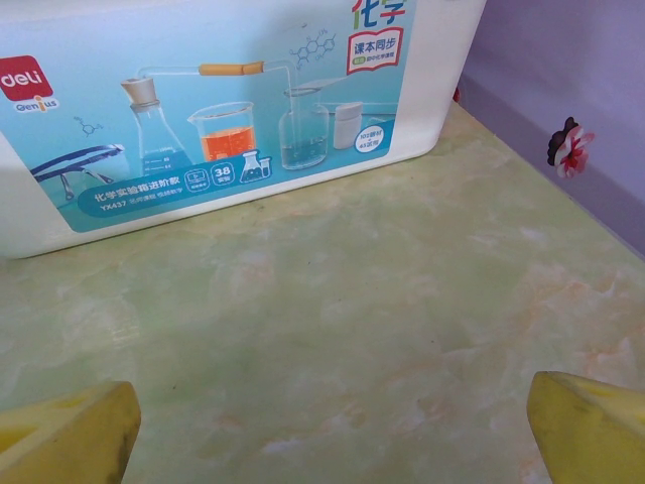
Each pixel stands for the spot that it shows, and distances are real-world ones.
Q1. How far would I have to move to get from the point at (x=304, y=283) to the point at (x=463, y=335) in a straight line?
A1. Around 7.9 centimeters.

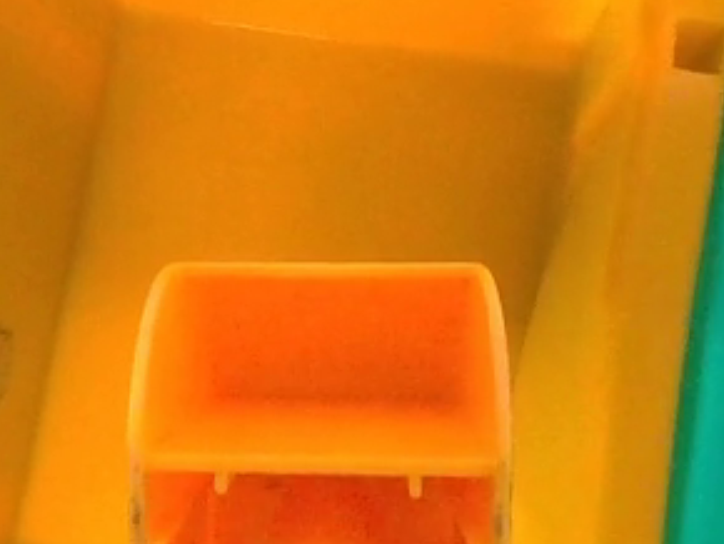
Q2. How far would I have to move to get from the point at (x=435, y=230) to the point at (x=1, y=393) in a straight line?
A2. Around 9.3 centimeters.

